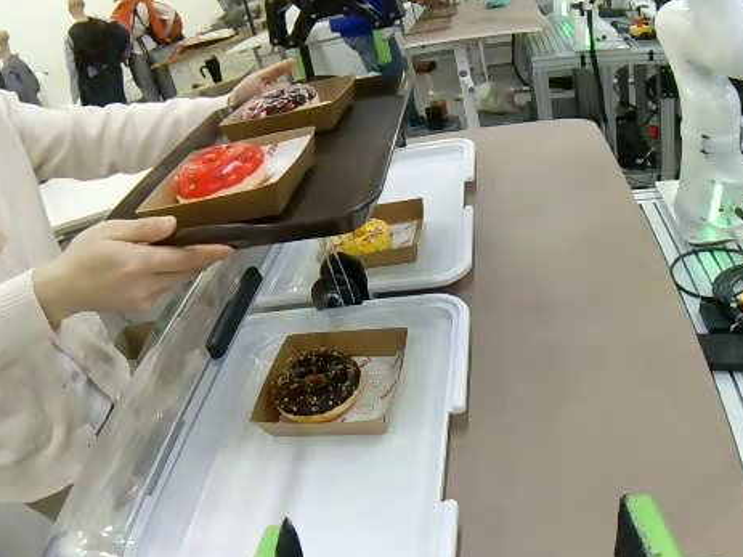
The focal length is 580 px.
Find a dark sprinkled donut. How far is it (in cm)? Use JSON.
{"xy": [273, 103], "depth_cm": 63.0}
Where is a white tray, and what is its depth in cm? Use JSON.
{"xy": [366, 506], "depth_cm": 48.7}
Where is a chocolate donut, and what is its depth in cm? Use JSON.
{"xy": [316, 389], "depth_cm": 57.2}
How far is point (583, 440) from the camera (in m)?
0.499
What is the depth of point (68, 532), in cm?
31.1
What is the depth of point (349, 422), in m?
0.533
